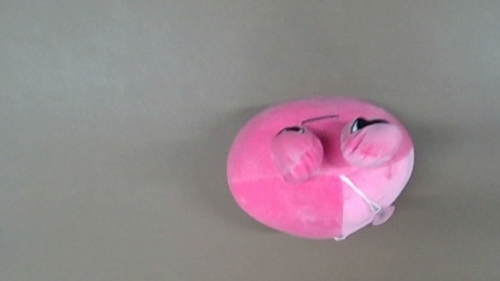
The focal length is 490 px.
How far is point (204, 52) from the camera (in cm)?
55.6
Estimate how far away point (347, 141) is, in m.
0.410
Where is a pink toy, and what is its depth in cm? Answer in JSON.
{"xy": [318, 166], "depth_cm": 40.6}
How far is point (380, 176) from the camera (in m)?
0.449
